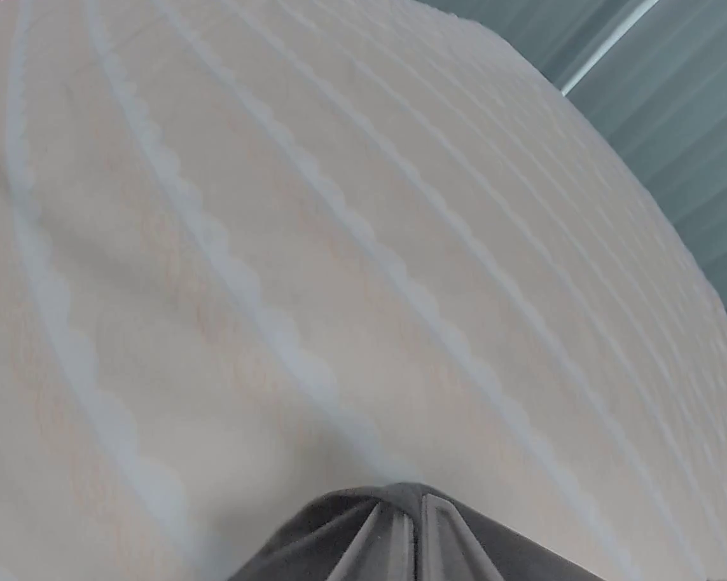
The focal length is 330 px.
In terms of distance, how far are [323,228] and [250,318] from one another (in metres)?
0.068

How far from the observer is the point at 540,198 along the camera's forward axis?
32.3 cm

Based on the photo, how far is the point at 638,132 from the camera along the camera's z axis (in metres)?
0.876

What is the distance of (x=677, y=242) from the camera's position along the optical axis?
0.620 meters

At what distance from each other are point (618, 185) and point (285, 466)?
2.469ft

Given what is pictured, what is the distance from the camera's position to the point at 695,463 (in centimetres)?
22.0

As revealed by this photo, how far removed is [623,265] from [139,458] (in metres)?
0.492

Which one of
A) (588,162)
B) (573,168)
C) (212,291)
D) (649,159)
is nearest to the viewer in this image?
(212,291)

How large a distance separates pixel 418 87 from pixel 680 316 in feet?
1.698

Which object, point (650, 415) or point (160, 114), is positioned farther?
point (650, 415)

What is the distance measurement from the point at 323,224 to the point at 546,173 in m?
0.332

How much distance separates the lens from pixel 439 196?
246 mm

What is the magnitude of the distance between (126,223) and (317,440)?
136 millimetres

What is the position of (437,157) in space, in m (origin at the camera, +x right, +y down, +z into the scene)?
(0.061, -0.117, 0.274)

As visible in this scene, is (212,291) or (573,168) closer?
(212,291)

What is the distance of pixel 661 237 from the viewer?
53.2 centimetres

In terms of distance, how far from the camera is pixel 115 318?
123 millimetres

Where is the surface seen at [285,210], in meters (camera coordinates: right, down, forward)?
(-0.043, -0.044, 0.183)

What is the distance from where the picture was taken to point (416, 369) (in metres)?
0.162

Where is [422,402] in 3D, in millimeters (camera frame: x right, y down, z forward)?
(28, 55, 154)

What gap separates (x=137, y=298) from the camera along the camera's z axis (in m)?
0.130

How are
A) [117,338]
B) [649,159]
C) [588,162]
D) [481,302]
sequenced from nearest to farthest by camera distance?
[117,338] → [481,302] → [588,162] → [649,159]

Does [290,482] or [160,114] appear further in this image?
[160,114]
